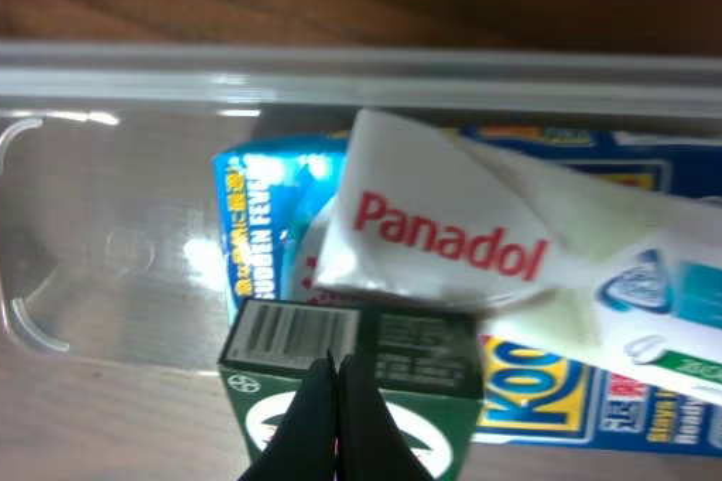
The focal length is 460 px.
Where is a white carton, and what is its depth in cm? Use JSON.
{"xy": [628, 277], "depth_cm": 12.1}
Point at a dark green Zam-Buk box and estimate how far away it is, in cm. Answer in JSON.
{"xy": [417, 345], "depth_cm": 11.8}
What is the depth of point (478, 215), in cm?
12.1
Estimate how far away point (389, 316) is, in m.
0.126
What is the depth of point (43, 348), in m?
0.206
